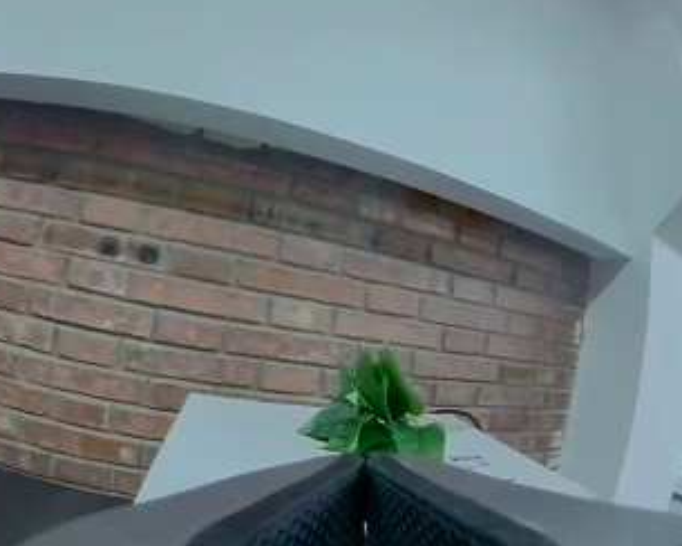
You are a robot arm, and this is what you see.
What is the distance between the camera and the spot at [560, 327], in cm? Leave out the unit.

78.7

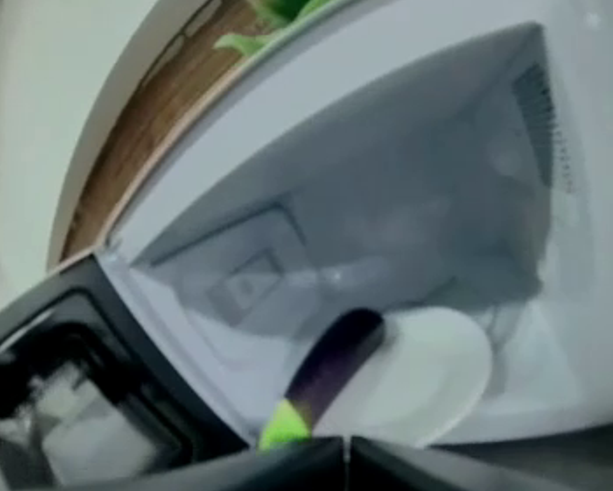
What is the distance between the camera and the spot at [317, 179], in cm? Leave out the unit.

36.4

